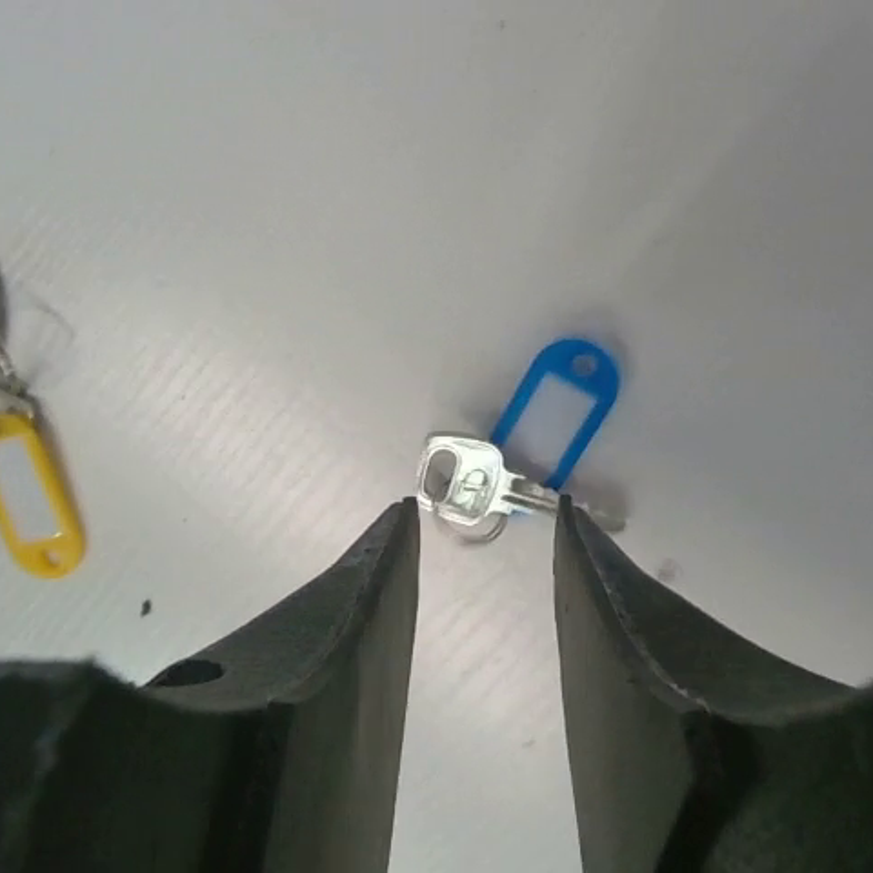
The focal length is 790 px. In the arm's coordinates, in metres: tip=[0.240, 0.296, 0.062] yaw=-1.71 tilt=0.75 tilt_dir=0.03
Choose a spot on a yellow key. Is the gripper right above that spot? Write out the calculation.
Yellow key: pixel (6, 450)
Where the gripper would land: (515, 474)
Offset right in the image ≈ -0.140 m
Offset up in the image ≈ 0.003 m
Image right, in the arm's axes = (cos(yaw), sin(yaw)) = (cos(-1.71), sin(-1.71)) = (-0.139, -0.990)
Image up, in the arm's axes = (-sin(yaw), cos(yaw)) = (0.990, -0.139)
Move = offset right × image right + offset up × image up = -0.140 × (-0.139, -0.990) + 0.003 × (0.990, -0.139) = (0.022, 0.138) m
Goal = tip + move = (0.240, 0.296) + (0.022, 0.138) = (0.262, 0.434) m
Distance to move = √(0.022² + 0.138²) = 0.140 m
Lined up (within 0.02 m)? 0.140 ≥ 0.02, so no
